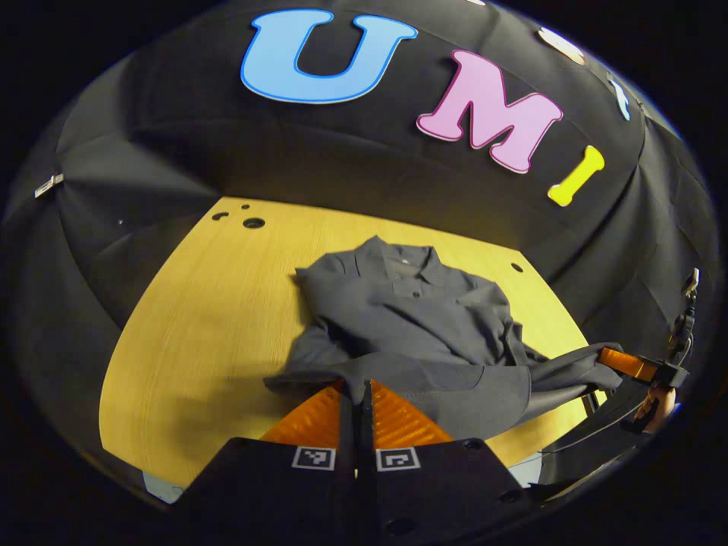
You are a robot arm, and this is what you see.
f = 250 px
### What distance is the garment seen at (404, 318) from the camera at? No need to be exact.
About 0.35 metres

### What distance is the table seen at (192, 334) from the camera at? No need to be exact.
About 0.27 metres

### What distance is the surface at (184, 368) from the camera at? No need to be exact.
About 0.23 metres

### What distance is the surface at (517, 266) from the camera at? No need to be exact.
About 0.75 metres

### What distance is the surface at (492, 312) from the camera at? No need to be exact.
About 0.40 metres

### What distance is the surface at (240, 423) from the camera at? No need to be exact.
About 0.20 metres

